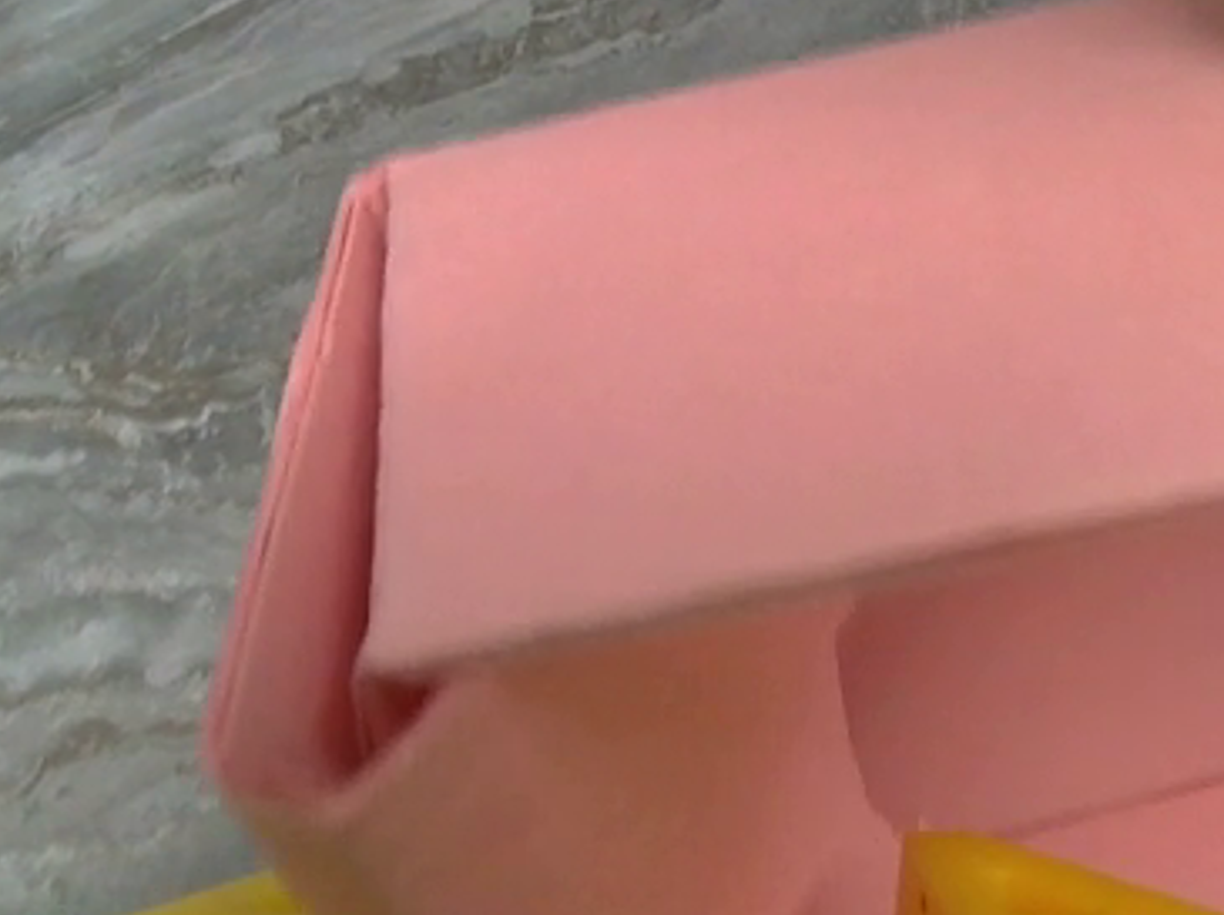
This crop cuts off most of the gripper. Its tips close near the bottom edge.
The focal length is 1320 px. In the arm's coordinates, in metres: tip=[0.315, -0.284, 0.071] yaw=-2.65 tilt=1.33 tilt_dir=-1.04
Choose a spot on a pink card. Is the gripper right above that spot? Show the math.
Pink card: pixel (1125, 434)
Where the gripper would land: (672, 905)
Offset right in the image ≈ 0.027 m
Offset up in the image ≈ -0.010 m (measured in the arm's xy plane; from this camera angle, the point appears above the landing spot)
Image right, in the arm's axes = (cos(yaw), sin(yaw)) = (cos(-2.65), sin(-2.65)) = (-0.882, -0.472)
Image up, in the arm's axes = (-sin(yaw), cos(yaw)) = (0.472, -0.882)
Move = offset right · image right + offset up · image up = 0.027 · (-0.882, -0.472) + (-0.010) · (0.472, -0.882) = (-0.029, -0.004) m
Target = tip + move = (0.315, -0.284) + (-0.029, -0.004) = (0.286, -0.288) m
Length of the move = √((-0.029)² + (-0.004)²) = 0.029 m
Lined up (within 0.02 m)? 0.029 ≥ 0.02, so no
